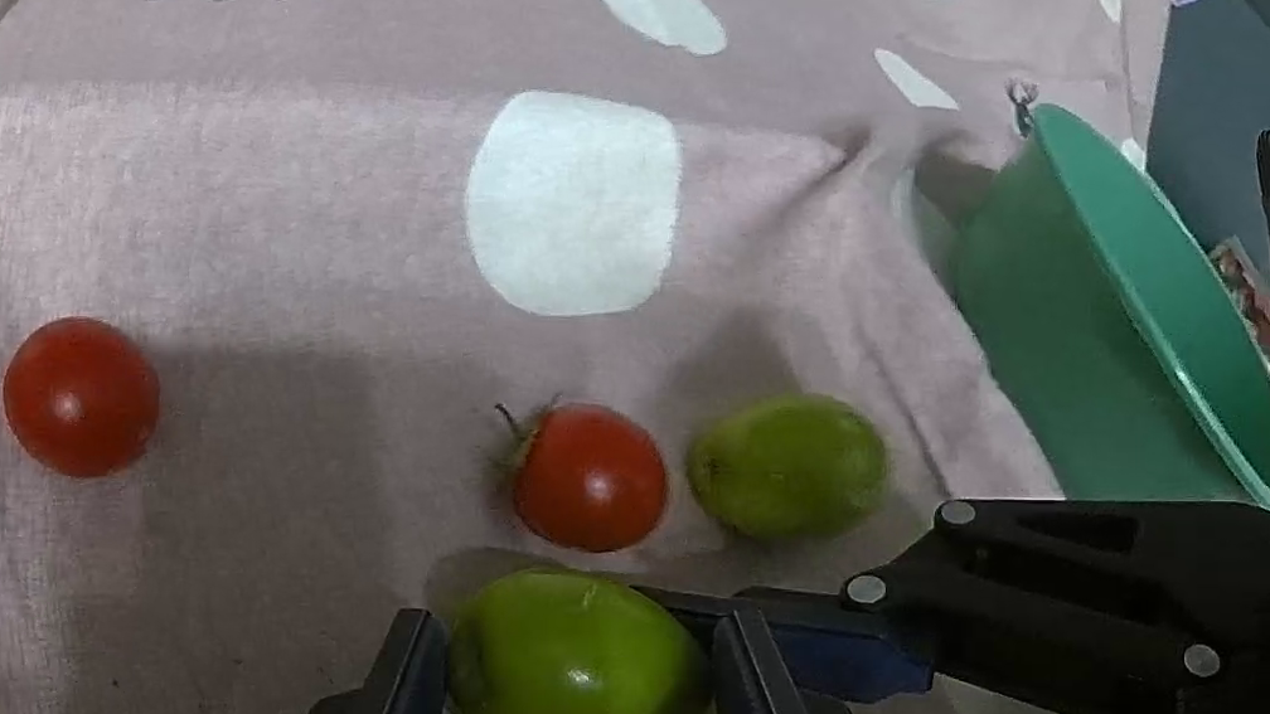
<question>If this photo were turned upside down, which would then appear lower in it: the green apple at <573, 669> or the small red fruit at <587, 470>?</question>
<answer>the small red fruit</answer>
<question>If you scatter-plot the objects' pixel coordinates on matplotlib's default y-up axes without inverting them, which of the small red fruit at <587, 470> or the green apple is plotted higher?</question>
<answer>the green apple</answer>
